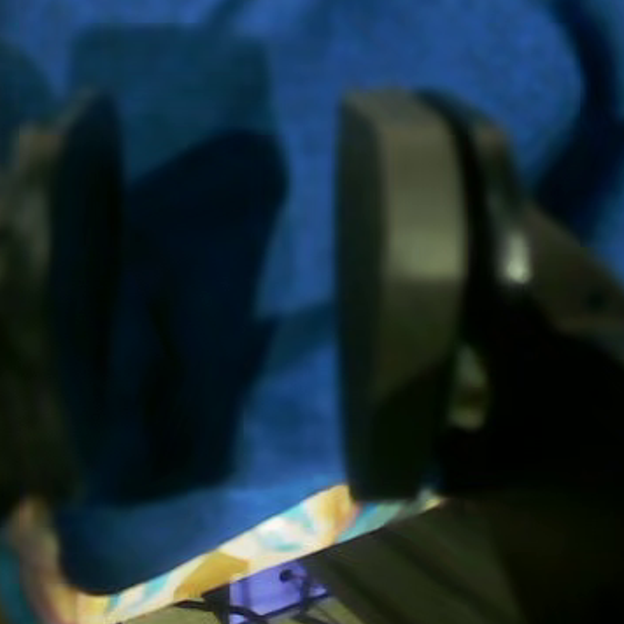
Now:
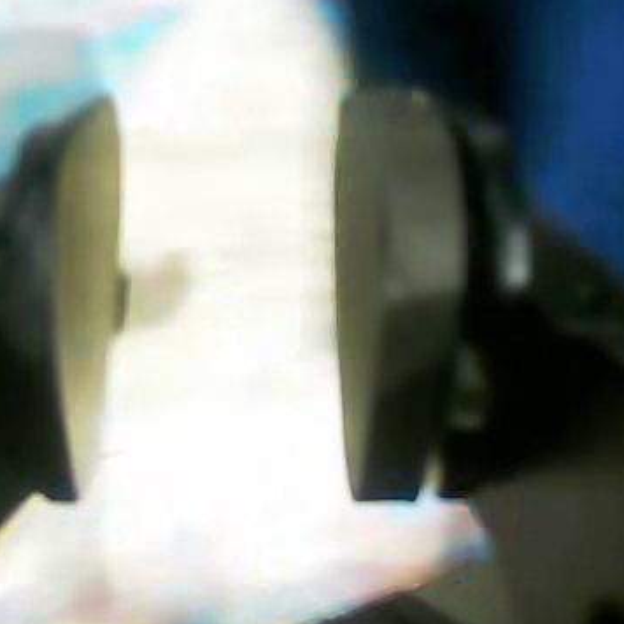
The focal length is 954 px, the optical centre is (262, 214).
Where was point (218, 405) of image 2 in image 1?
hidden
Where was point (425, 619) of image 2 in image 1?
hidden
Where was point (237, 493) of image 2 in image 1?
hidden
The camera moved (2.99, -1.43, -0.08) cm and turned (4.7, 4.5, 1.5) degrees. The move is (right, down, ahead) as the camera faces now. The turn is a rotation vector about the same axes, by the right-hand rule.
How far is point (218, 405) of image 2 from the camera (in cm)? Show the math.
Match in image 1: hidden, so can't triangulate
Estimated depth: about 21.6 cm
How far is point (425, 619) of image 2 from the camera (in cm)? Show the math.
Match in image 1: hidden, so can't triangulate
Estimated depth: about 30.7 cm
